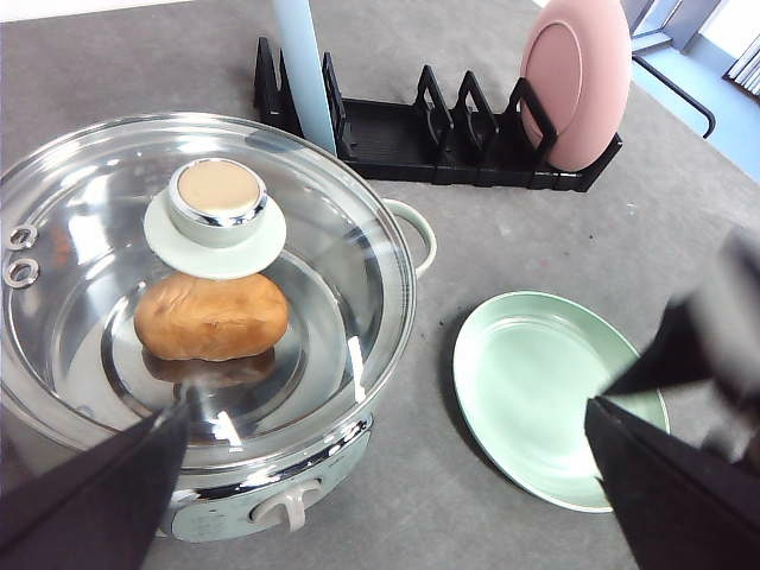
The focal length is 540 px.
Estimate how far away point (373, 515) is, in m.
0.386
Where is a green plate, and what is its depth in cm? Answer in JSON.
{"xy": [534, 353], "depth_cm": 51.3}
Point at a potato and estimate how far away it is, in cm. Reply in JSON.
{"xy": [188, 317], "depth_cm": 33.2}
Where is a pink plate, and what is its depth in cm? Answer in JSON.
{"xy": [576, 58], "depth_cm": 54.9}
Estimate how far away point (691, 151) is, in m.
0.827
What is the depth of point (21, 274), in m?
0.260
